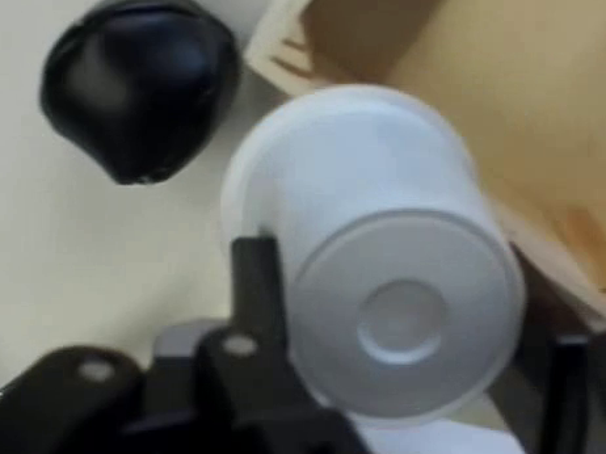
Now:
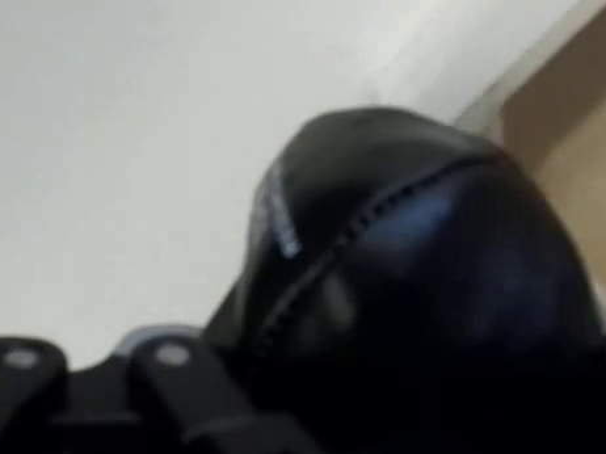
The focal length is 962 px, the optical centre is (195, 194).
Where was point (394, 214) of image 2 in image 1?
moved
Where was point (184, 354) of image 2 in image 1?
on the gripper
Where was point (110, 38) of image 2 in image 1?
out of view
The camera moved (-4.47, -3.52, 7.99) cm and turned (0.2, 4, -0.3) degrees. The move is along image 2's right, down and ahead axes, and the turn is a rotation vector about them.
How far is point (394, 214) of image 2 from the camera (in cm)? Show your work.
Match in image 1: it moved, so can't triangulate
Depth by eye ≈ 12.5 cm
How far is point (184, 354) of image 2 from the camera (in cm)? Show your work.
Match in image 1: it moves with the camera, so can't triangulate
Depth by eye ≈ 12.3 cm
